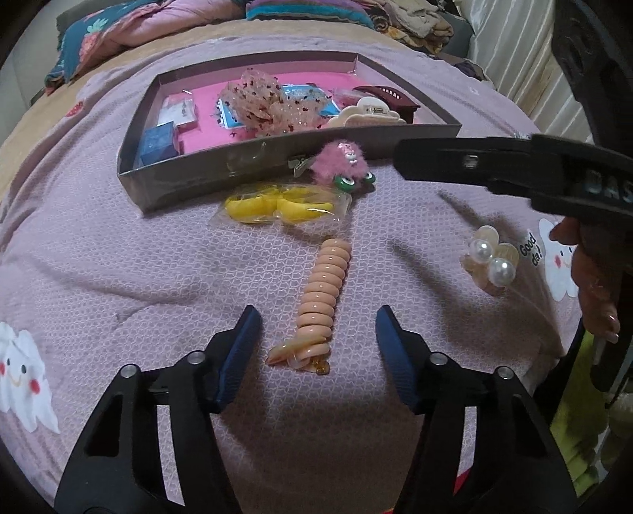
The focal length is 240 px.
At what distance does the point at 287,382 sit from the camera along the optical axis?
0.348ft

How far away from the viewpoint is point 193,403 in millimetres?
52

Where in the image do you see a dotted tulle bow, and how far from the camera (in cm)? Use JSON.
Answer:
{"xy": [261, 102], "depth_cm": 17.9}

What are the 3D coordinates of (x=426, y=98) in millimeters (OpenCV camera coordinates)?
(130, -182, 226)

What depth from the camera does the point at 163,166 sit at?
0.121 m

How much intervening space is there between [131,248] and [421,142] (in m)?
0.175

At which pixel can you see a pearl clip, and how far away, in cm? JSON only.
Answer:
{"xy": [493, 257], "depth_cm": 14.0}

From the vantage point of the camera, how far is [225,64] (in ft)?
0.790

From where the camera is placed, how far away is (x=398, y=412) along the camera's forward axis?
0.337 feet

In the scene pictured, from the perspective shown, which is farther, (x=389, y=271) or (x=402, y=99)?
(x=402, y=99)

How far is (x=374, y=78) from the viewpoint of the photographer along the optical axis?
0.933 ft

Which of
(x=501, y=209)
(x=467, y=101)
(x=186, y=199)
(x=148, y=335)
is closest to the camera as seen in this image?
(x=148, y=335)

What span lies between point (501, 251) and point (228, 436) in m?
0.206

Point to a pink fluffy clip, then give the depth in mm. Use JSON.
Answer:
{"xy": [342, 159], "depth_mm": 149}

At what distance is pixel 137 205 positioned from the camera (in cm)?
13.5

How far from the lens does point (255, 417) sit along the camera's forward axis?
0.312 ft

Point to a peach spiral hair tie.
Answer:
(321, 288)

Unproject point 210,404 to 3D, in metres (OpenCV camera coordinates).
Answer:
(-0.031, 0.045, 0.057)

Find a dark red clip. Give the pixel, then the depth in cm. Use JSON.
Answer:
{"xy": [389, 97], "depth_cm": 20.4}

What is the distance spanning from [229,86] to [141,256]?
148 millimetres

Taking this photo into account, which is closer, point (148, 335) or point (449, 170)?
point (449, 170)

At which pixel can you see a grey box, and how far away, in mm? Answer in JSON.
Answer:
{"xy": [205, 180], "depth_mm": 145}

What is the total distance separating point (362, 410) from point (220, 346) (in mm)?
76
